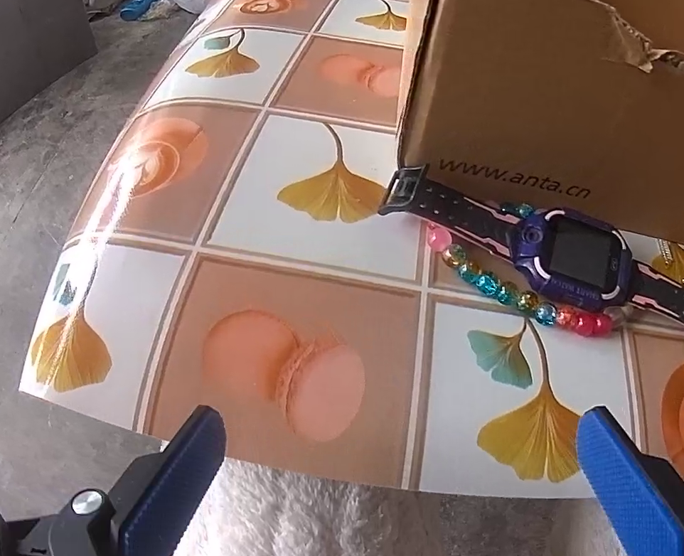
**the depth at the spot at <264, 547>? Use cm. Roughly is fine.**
15 cm

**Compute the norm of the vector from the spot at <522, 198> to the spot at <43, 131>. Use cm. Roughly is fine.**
121 cm

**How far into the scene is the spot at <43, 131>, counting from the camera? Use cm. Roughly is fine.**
93 cm

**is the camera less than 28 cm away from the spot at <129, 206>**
yes

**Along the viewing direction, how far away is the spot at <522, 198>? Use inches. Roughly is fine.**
8 in

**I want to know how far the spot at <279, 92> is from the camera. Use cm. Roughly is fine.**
24 cm

